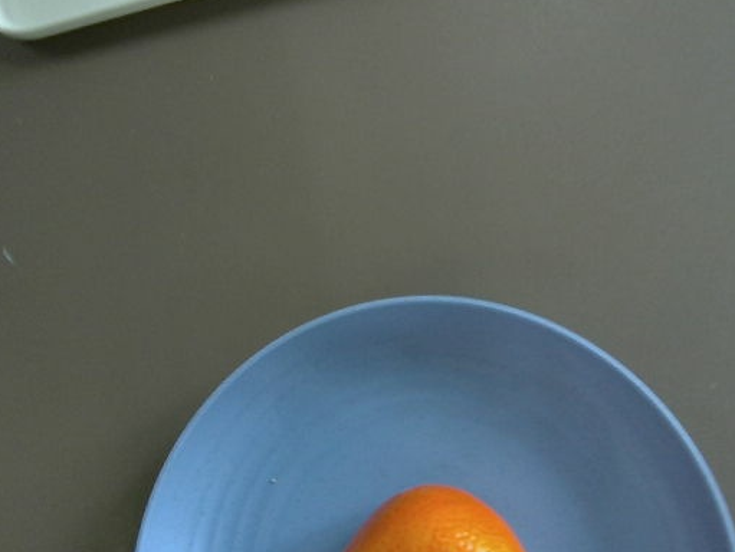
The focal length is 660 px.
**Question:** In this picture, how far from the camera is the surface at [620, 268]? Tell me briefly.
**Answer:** Depth: 28.1 centimeters.

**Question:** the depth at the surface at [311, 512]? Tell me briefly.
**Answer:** Somewhere near 27.5 centimeters.

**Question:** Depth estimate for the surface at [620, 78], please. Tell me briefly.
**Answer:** Depth: 29.6 centimeters.

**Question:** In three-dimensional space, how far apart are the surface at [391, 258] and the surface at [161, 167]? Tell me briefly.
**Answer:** Around 11.9 centimeters, point to point.

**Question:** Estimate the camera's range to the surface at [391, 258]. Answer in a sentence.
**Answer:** I'd say 29.5 centimeters.

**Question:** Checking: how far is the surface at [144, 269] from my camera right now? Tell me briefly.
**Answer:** About 31.0 centimeters.

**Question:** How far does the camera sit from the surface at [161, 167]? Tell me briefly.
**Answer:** Depth: 31.9 centimeters.

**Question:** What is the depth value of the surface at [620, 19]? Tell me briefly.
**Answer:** Maybe 30.1 centimeters.

